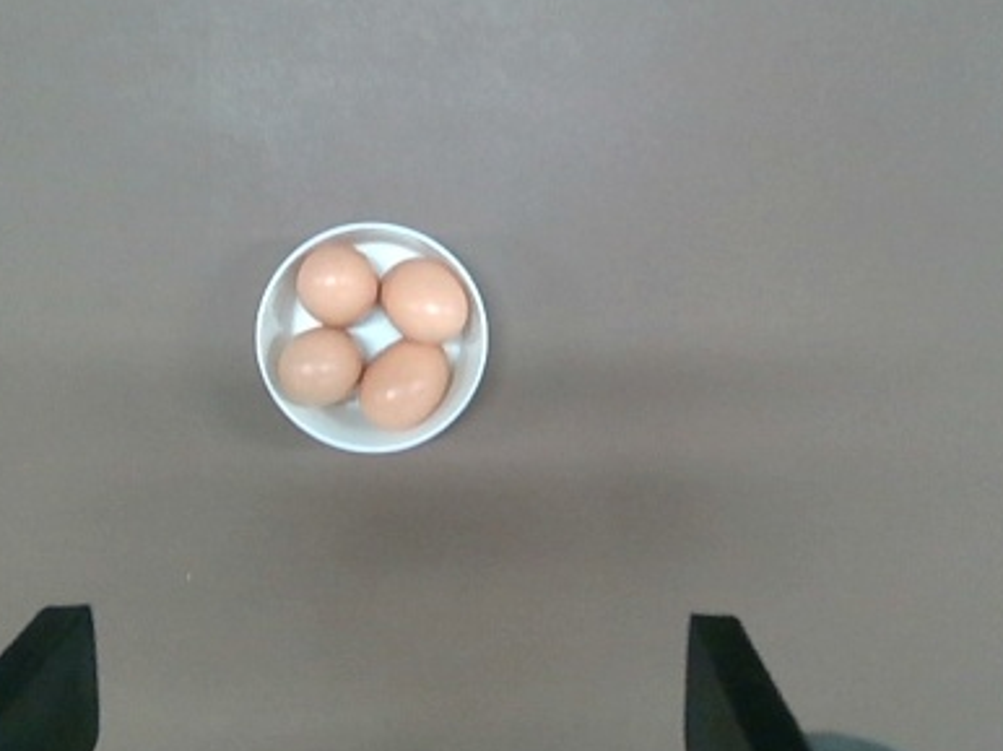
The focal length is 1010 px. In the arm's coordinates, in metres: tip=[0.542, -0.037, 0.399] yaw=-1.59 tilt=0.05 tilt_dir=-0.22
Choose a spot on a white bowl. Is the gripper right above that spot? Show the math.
White bowl: at (274, 370)
Spot straight below the gripper: (431, 343)
Offset right in the image ≈ -0.082 m
Offset up in the image ≈ -0.014 m
Image right, in the arm's axes = (cos(yaw), sin(yaw)) = (cos(-1.59), sin(-1.59)) = (-0.019, -1.000)
Image up, in the arm's axes = (-sin(yaw), cos(yaw)) = (1.000, -0.019)
Move = offset right × image right + offset up × image up = -0.082 × (-0.019, -1.000) + (-0.014) × (1.000, -0.019) = (-0.012, 0.082) m
Goal = tip + move = (0.542, -0.037) + (-0.012, 0.082) = (0.530, 0.045) m
Length of the move = √((-0.012)² + 0.082²) = 0.083 m
Lined up (within 0.02 m)? 0.083 ≥ 0.02, so no
